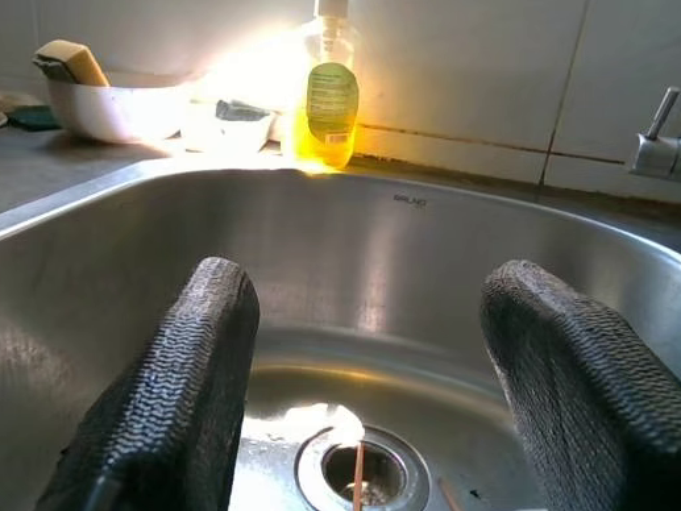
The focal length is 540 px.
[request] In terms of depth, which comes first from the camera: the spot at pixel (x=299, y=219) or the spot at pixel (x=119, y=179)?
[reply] It's the spot at pixel (x=119, y=179).
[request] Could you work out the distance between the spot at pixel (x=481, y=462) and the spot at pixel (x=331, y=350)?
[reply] That's roughly 0.168 metres.
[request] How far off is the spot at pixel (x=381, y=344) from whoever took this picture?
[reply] 0.536 metres.
